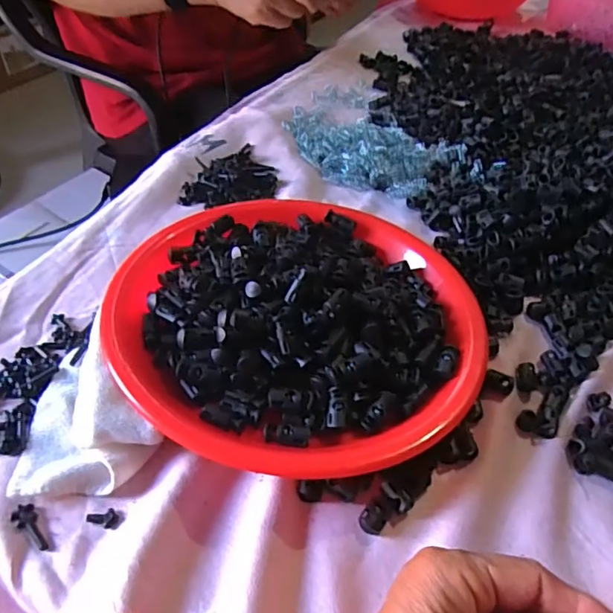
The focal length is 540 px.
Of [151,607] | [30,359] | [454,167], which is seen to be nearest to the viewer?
[151,607]

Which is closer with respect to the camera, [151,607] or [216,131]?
[151,607]

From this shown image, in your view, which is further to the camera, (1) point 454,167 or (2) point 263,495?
(1) point 454,167

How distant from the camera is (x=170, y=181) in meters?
0.496

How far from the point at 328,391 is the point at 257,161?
28.6 centimetres

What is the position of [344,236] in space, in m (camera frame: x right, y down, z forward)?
(0.032, -0.059, 0.453)

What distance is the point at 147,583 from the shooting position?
27.4 centimetres

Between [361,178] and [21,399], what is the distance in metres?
0.354

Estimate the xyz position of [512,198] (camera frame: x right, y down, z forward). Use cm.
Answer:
(18.1, -9.5, 47.1)

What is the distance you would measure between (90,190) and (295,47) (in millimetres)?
406

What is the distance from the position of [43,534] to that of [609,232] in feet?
1.540

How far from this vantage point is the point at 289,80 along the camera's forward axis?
2.173 feet

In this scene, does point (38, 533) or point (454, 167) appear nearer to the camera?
point (38, 533)

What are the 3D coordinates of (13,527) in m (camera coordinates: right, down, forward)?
(-0.159, 0.120, 0.291)

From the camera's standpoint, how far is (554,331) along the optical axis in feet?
1.353

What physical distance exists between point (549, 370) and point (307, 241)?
200 millimetres

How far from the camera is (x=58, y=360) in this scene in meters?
0.362

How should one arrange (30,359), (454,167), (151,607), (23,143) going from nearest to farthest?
(151,607)
(30,359)
(454,167)
(23,143)

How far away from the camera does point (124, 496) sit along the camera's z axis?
31.3 cm

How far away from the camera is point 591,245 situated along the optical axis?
448 mm

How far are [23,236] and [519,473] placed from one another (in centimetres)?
62.0

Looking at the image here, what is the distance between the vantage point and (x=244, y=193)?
0.498 m

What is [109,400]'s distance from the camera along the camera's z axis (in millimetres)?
308
